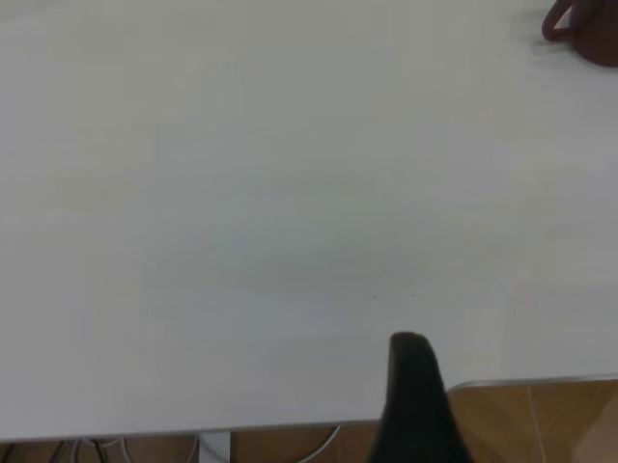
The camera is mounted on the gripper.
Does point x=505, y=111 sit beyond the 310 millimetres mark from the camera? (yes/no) yes
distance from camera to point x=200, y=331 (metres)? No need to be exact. 0.47 metres
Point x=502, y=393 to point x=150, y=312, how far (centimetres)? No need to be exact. 97 centimetres
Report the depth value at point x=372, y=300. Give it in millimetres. 479 millimetres
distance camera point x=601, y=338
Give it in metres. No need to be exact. 0.47 metres
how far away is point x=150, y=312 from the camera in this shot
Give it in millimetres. 476 millimetres
